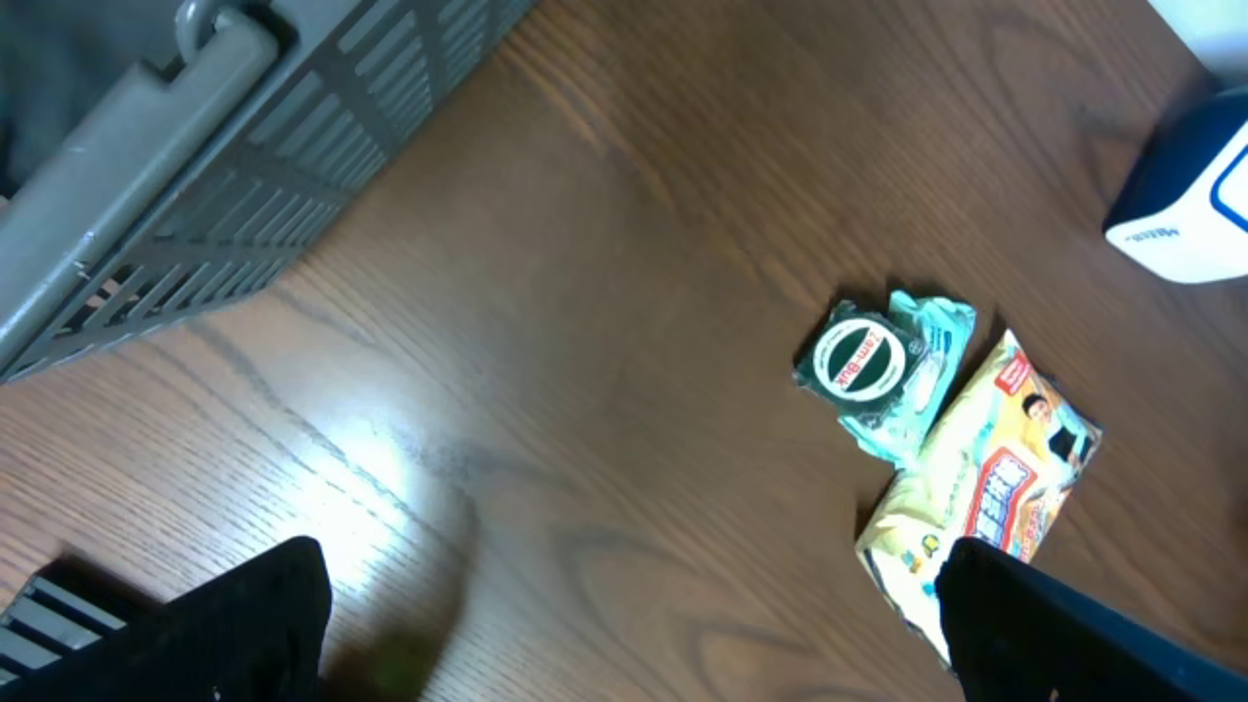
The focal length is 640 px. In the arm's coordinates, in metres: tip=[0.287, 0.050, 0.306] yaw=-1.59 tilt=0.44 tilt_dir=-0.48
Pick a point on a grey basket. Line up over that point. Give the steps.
Grey basket: pixel (162, 149)
Where the gripper would land: (522, 372)
Gap right in the image ≈ -0.080 m
Gap up in the image ≈ 0.069 m
Image right, in the arm's axes = (cos(yaw), sin(yaw)) = (cos(-1.59), sin(-1.59)) = (-0.019, -1.000)
Image up, in the arm's axes = (-sin(yaw), cos(yaw)) = (1.000, -0.019)
Move = gap right × image right + gap up × image up = -0.080 × (-0.019, -1.000) + 0.069 × (1.000, -0.019) = (0.071, 0.079) m
Goal = tip + move = (0.287, 0.050) + (0.071, 0.079) = (0.358, 0.129) m
Length of the move = √(0.071² + 0.079²) = 0.106 m
Lined up before moving (within 0.02 m)? 0.106 ≥ 0.02, so no
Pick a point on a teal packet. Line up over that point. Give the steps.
Teal packet: pixel (933, 318)
Where the gripper would land: (522, 372)
Gap right in the image ≈ 0.267 m
Gap up in the image ≈ 0.038 m
Image right, in the arm's axes = (cos(yaw), sin(yaw)) = (cos(-1.59), sin(-1.59)) = (-0.019, -1.000)
Image up, in the arm's axes = (-sin(yaw), cos(yaw)) = (1.000, -0.019)
Move = gap right × image right + gap up × image up = 0.267 × (-0.019, -1.000) + 0.038 × (1.000, -0.019) = (0.033, -0.268) m
Goal = tip + move = (0.287, 0.050) + (0.033, -0.268) = (0.320, -0.218) m
Length of the move = √(0.033² + (-0.268)²) = 0.270 m
Lined up before moving (within 0.02 m)? 0.270 ≥ 0.02, so no
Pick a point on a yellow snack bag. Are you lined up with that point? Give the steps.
Yellow snack bag: pixel (1011, 445)
Where the gripper would land: (522, 372)
Gap right in the image ≈ 0.331 m
Gap up in the image ≈ -0.049 m
Image right, in the arm's axes = (cos(yaw), sin(yaw)) = (cos(-1.59), sin(-1.59)) = (-0.019, -1.000)
Image up, in the arm's axes = (-sin(yaw), cos(yaw)) = (1.000, -0.019)
Move = gap right × image right + gap up × image up = 0.331 × (-0.019, -1.000) + (-0.049) × (1.000, -0.019) = (-0.055, -0.330) m
Goal = tip + move = (0.287, 0.050) + (-0.055, -0.330) = (0.232, -0.280) m
Length of the move = √((-0.055)² + (-0.330)²) = 0.335 m
Lined up (within 0.02 m)? 0.335 ≥ 0.02, so no
